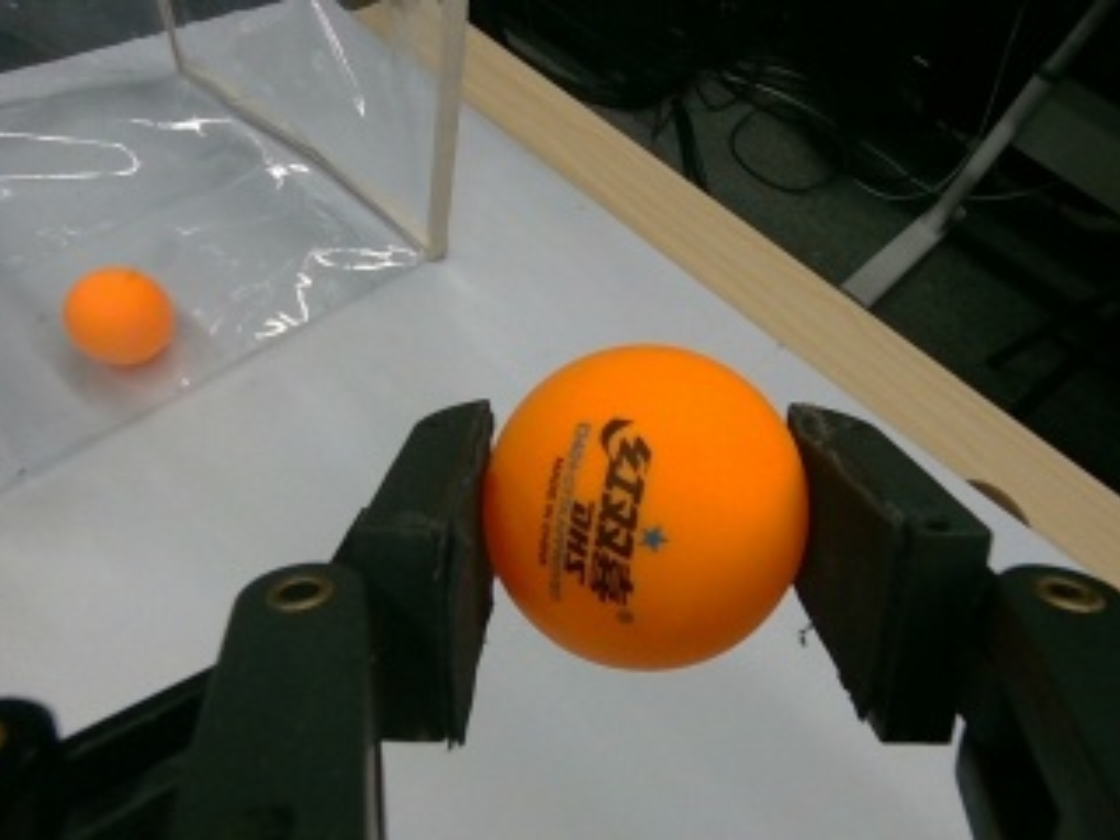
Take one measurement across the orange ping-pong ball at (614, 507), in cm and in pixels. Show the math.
True size ~ 3.3 cm
Edge pixels: (484, 507), (806, 507)
Size in the image = 806 - 484 = 322 px
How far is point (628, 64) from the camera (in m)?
1.63
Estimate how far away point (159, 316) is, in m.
0.32
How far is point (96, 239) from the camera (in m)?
0.36
